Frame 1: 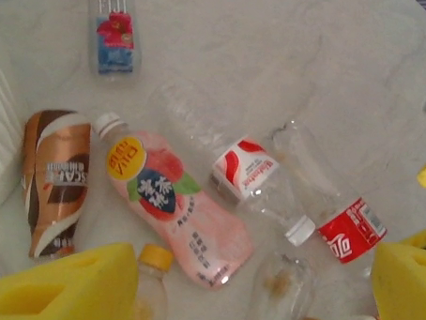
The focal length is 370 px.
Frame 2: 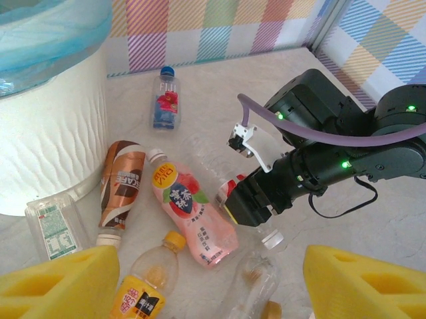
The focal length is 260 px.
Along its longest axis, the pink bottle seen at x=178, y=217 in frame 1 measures 20.4 centimeters.
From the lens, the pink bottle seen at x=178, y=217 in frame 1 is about 34.4 centimeters away.
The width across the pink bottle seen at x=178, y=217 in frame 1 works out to 6.0 centimeters.
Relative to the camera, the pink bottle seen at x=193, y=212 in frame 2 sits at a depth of 37.9 centimeters.
